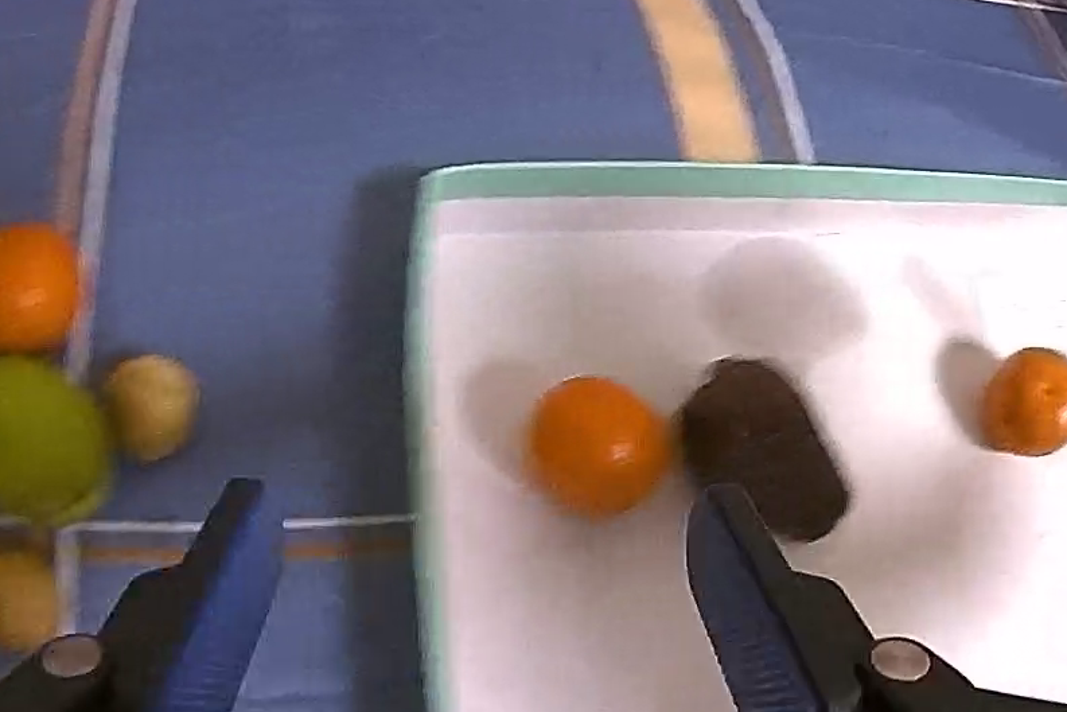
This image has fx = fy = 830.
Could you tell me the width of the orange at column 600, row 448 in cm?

The width of the orange at column 600, row 448 is 3 cm.

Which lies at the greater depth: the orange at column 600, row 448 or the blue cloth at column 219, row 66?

Comparing the orange at column 600, row 448 with the blue cloth at column 219, row 66, the object at greater depth is the blue cloth.

